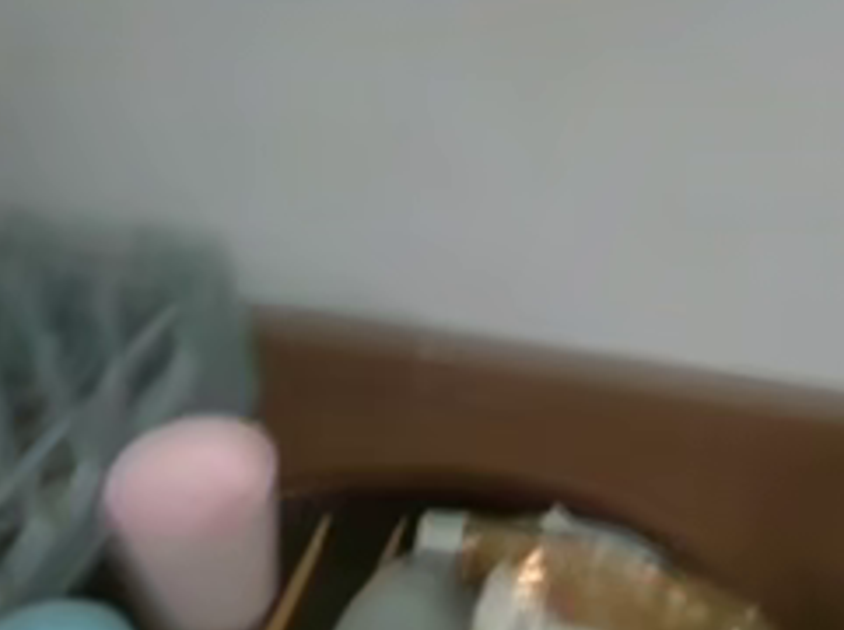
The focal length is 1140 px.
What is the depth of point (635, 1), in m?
0.600
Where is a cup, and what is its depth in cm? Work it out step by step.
Position in the image: (194, 470)
Endpoints: (114, 534), (275, 530)
Size in the image = sqrt((275 - 114)^2 + (534 - 530)^2) = 161 px
Actual size: about 7.1 cm
Distance = focal length * actual size / size in the image = 1140 * 7.1 / 161 = 50.3 cm
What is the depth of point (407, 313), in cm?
75.7
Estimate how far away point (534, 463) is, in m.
0.646
